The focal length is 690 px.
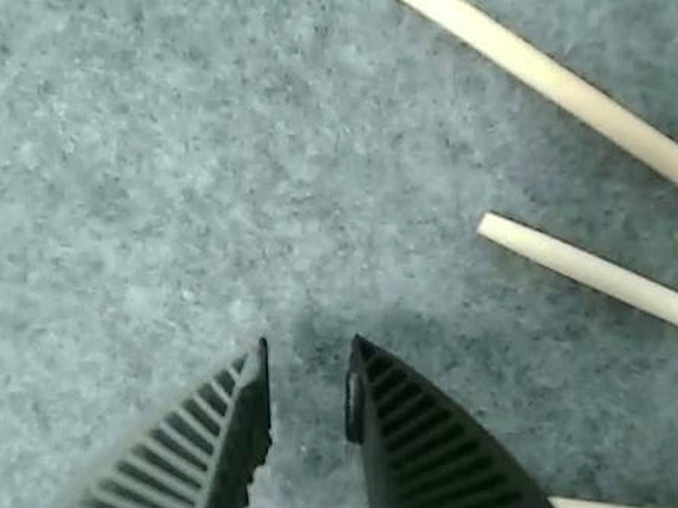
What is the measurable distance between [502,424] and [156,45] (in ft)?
0.295

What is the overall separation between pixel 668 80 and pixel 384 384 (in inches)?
2.78

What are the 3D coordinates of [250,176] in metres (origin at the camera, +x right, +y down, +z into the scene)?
(-0.015, -0.013, 0.119)

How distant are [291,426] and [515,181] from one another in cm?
5.9

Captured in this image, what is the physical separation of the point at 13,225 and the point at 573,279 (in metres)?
0.097

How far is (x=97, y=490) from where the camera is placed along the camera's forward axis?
88 mm

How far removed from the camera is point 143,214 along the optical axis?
0.119 m

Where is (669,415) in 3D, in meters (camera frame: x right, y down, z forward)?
(0.061, 0.030, 0.128)

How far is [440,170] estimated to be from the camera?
0.121 m

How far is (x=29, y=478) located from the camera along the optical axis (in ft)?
0.402

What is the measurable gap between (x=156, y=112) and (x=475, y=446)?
0.242ft

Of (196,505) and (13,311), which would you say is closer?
(196,505)

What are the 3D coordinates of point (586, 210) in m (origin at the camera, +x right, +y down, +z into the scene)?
(0.043, -0.008, 0.123)

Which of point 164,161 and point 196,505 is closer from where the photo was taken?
point 196,505

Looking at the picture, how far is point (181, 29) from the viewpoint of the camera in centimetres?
11.6

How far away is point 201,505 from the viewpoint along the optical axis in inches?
3.37

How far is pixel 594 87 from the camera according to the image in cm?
12.0

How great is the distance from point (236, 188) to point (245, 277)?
15 mm

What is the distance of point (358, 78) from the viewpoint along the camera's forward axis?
119 millimetres

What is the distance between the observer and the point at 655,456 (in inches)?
5.09
